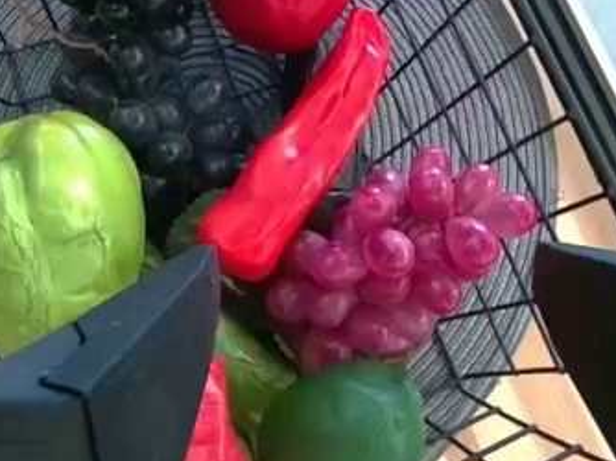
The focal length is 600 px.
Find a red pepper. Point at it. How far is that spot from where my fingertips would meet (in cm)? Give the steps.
Where the fingertips would meet: pixel (382, 267), depth ≈ 10.9 cm
Red pepper: pixel (249, 225), depth ≈ 21.6 cm
Ahead = object depth − fingertip depth = 21.6 − 10.9 = 10.7 cm
Right of the fingertips ≈ -3.7 cm
Down from the fingertips ≈ 0.3 cm
Total distance = √(ahead² + right² + down²) = √(10.7² + (-3.7)² + 0.3²) = 11.3 cm
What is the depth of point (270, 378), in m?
0.236
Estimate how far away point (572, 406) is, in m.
0.299
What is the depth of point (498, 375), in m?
0.290
